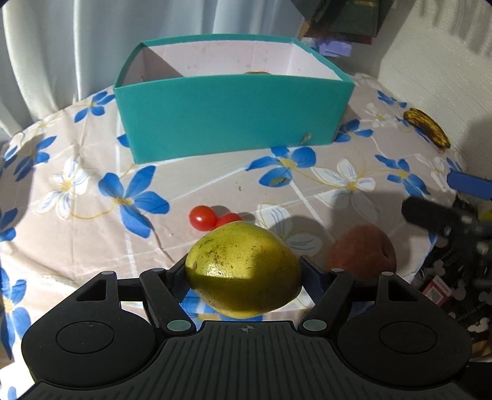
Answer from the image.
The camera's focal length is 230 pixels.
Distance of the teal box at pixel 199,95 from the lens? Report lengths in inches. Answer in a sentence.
The teal box at pixel 199,95 is at a depth of 8.6 in.
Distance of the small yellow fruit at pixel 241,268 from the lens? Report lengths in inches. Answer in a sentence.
The small yellow fruit at pixel 241,268 is at a depth of 4.2 in.
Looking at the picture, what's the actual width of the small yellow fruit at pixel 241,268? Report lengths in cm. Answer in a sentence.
The width across the small yellow fruit at pixel 241,268 works out to 5.4 cm.
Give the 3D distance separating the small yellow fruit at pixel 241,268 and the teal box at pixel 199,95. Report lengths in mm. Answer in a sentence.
distance from the small yellow fruit at pixel 241,268 to the teal box at pixel 199,95 is roughly 188 mm
